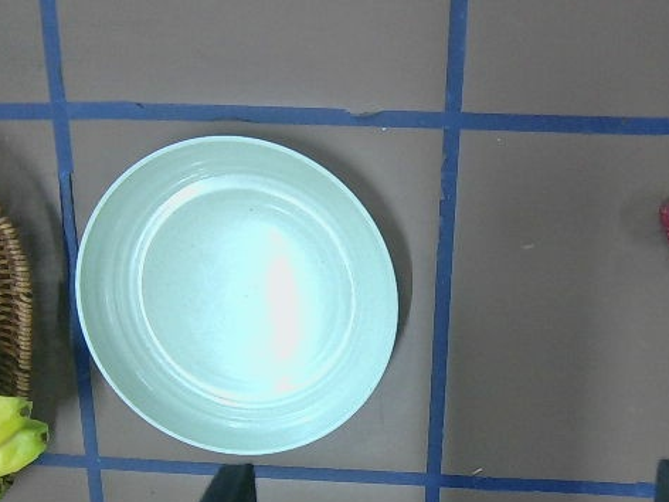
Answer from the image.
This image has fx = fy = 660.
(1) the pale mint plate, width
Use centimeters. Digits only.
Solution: 19.5
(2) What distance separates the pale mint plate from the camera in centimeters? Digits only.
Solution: 41.4
